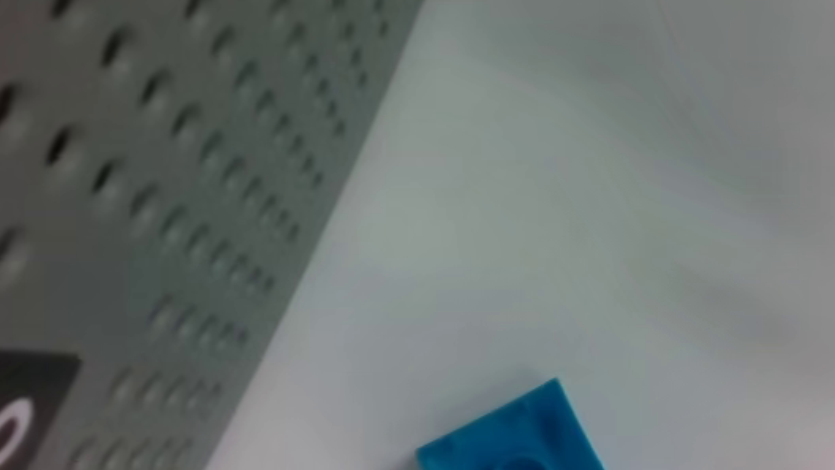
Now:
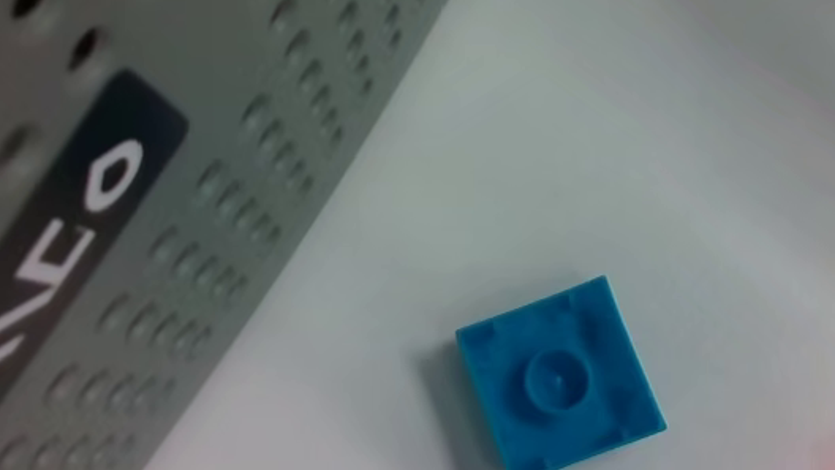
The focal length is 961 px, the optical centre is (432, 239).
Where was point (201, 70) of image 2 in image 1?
[86, 310]
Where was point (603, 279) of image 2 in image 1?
[556, 381]
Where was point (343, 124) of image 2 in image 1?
[273, 272]
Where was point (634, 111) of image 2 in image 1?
[573, 202]
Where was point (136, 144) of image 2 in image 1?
[23, 401]
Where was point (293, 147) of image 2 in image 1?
[217, 317]
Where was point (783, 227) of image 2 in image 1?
[732, 303]
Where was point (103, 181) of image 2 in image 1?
out of view
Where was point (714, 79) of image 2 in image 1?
[648, 162]
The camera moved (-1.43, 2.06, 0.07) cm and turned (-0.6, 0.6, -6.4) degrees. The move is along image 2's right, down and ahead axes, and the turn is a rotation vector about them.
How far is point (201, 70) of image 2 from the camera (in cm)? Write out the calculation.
In image 1: (86, 310)
Lens distortion: small
Without the rotation = (86, 310) rotated by (0.6, -0.6, 6.4) degrees = (70, 260)
Disparity in y = 260 - 70 = 190 px
Pixels from centre = 260 - 239 = 21 px
Depth = (focal length · move down - pixels from centre · move ahead) / disparity = (961 · 2.06 - 21 · 0.07) / 190 = (1979.66 - 1.47) / 190 = 1978.19 / 190 = 10.4 cm
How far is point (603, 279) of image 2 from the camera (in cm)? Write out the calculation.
In image 1: (556, 381)
Lens distortion: small
Without the rotation = (556, 381) rotated by (0.6, -0.6, 6.4) degrees = (530, 383)
Disparity in y = 383 - 279 = 104 px
Pixels from centre = 383 - 239 = 144 px
Depth = (focal length · move down - pixels from centre · move ahead) / disparity = (961 · 2.06 - 144 · 0.07) / 104 = (1979.66 - 10.08) / 104 = 1969.58 / 104 = 18.9 cm
